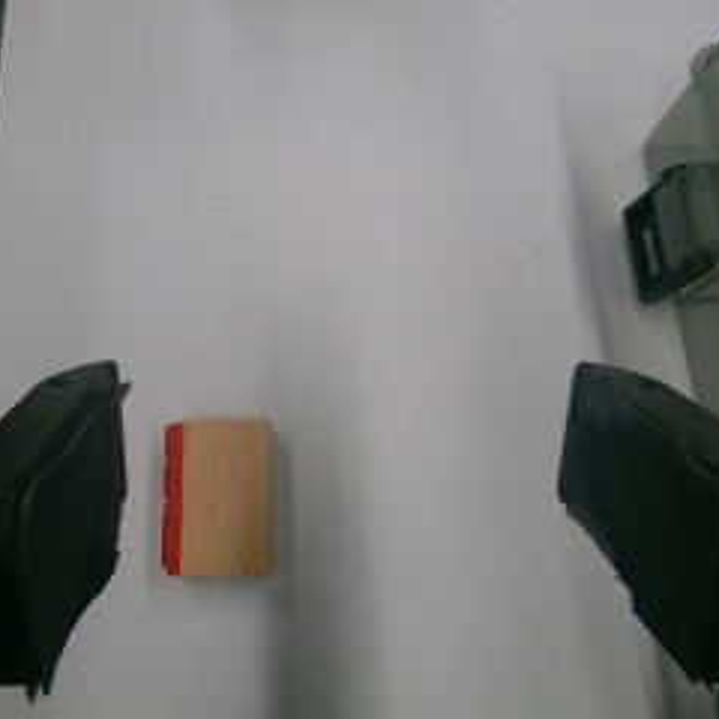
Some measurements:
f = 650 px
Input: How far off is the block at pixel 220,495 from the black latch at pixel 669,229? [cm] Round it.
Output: 12 cm
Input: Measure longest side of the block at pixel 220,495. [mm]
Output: 35 mm
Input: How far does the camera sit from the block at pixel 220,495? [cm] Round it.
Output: 15 cm
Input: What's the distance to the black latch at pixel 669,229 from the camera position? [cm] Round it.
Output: 15 cm
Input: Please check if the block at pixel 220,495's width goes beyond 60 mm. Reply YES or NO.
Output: NO
